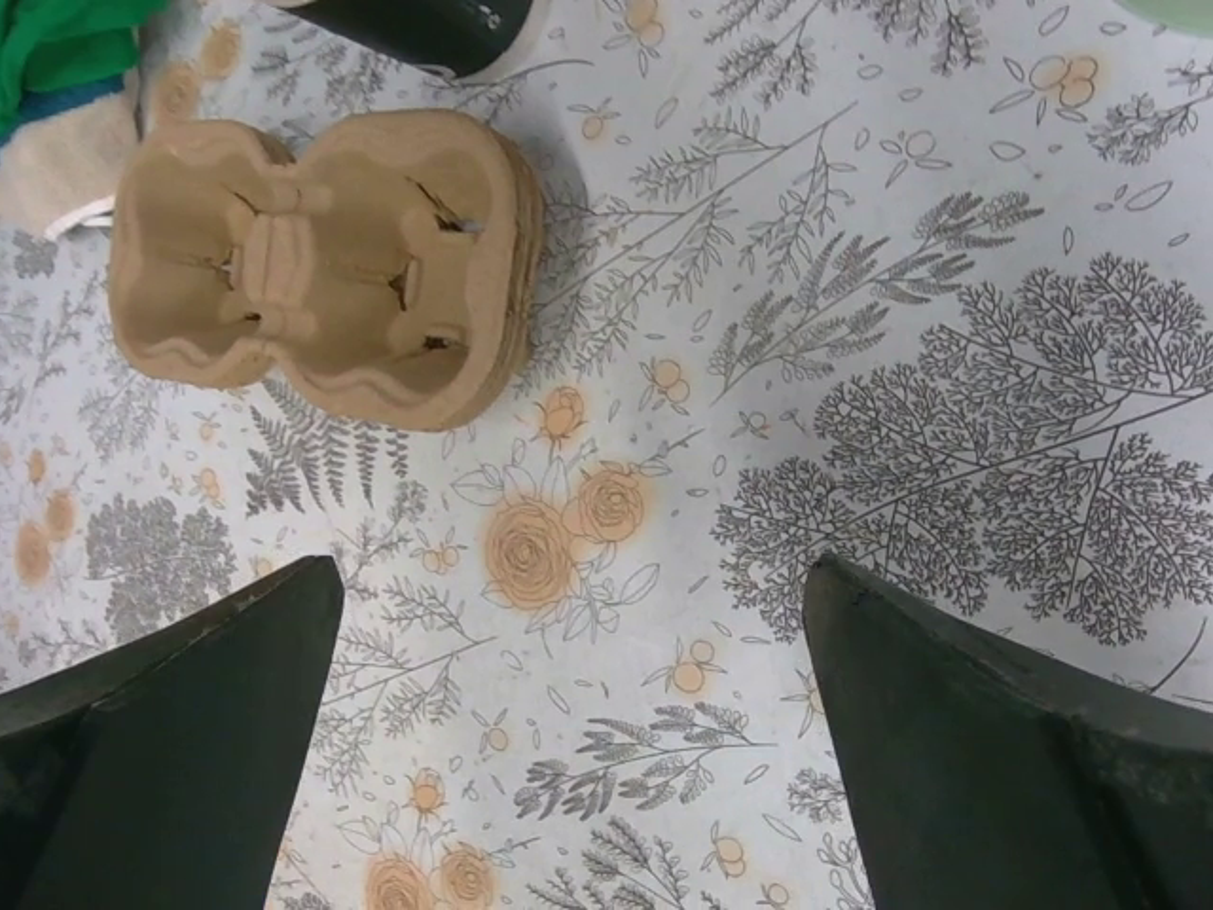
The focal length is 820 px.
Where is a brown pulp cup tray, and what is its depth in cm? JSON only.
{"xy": [332, 266], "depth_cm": 30.6}
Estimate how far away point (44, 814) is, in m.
0.07
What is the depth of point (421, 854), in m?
0.35
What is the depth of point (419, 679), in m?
0.35
